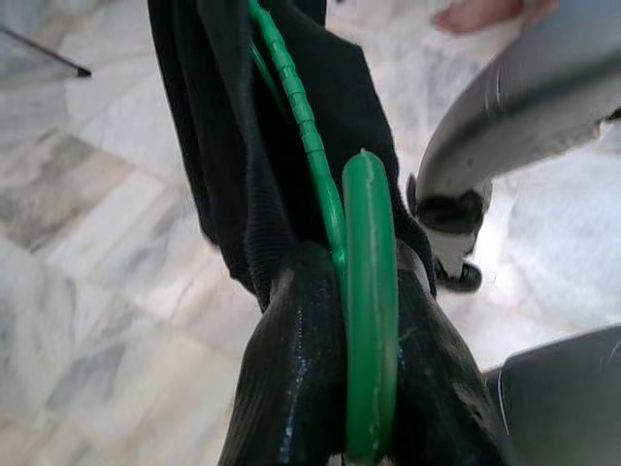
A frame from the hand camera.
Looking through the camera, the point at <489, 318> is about 77.0 cm away.
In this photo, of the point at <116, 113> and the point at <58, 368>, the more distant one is the point at <116, 113>.
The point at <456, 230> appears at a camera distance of 48.1 cm.
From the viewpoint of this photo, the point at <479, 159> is 37.1 cm away.
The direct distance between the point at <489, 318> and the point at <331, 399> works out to 80.6 cm.
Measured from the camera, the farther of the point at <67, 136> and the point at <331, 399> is the point at <67, 136>.
